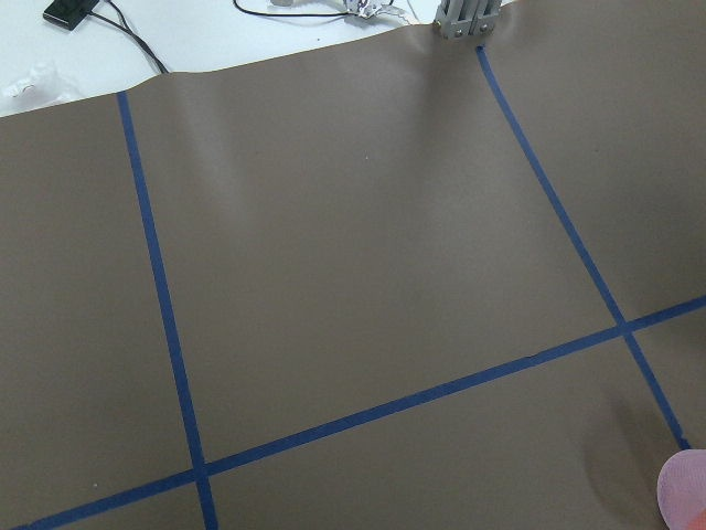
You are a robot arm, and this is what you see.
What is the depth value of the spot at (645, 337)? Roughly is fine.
48 cm
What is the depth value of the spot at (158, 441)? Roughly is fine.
43 cm
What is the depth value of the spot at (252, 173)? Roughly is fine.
52 cm
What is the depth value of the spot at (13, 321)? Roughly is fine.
46 cm
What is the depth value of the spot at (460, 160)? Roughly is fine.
54 cm
